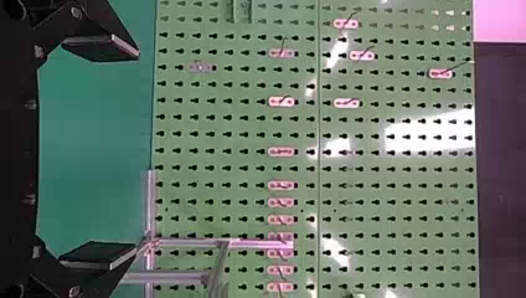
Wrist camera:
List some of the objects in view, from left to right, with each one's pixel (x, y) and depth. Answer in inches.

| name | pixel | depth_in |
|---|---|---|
| metal frame | [212, 278] | 20.2 |
| green metal pegboard | [345, 128] | 31.9 |

